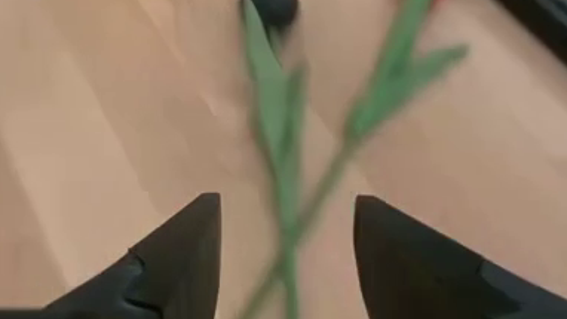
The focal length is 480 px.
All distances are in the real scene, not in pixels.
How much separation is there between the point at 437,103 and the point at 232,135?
0.12 m

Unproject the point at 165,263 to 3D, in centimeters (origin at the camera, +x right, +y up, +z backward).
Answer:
(-1.7, -1.5, -7.0)

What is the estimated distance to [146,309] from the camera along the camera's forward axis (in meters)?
0.06

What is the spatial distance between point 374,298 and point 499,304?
1.35 inches

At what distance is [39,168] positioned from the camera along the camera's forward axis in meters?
0.21

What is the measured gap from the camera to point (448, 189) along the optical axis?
24.2cm

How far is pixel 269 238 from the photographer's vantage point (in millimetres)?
215

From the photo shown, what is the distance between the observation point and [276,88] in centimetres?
24.4

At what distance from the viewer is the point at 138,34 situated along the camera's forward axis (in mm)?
253

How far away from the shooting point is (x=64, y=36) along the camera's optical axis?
24.4 centimetres

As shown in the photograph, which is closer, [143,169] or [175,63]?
[143,169]

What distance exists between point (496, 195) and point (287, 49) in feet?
0.43

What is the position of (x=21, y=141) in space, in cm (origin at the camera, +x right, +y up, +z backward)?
(-12.2, 0.8, -21.3)

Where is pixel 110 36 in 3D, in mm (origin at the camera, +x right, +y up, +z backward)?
(-94, 67, -249)

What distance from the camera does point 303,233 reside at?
0.22 metres

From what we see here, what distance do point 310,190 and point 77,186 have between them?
10.6cm

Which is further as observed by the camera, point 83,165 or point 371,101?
point 371,101

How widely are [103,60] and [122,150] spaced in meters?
0.06

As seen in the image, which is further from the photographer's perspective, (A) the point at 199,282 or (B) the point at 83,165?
(B) the point at 83,165

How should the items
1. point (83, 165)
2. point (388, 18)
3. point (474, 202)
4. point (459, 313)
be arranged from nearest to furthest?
point (459, 313), point (83, 165), point (474, 202), point (388, 18)

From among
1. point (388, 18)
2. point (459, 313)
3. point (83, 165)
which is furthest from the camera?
point (388, 18)

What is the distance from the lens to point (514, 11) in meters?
0.31

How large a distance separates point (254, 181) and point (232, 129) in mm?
30
